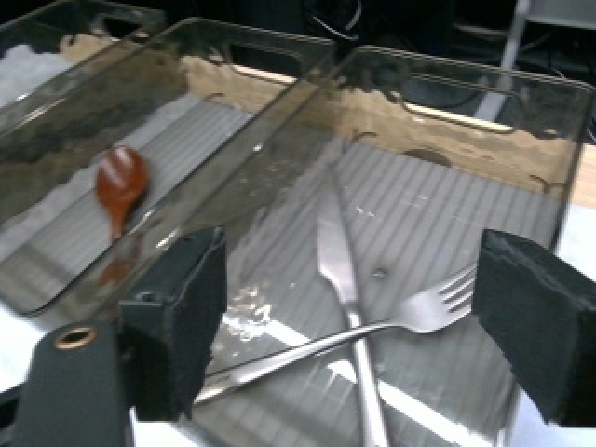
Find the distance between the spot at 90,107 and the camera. Depth: 31 cm.
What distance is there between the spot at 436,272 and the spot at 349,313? About 6 cm, straight-line.
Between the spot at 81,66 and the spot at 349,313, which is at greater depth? I'd go with the spot at 81,66.
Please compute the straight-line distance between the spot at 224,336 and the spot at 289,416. About 6 cm.
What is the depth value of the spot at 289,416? I'd say 20 cm.
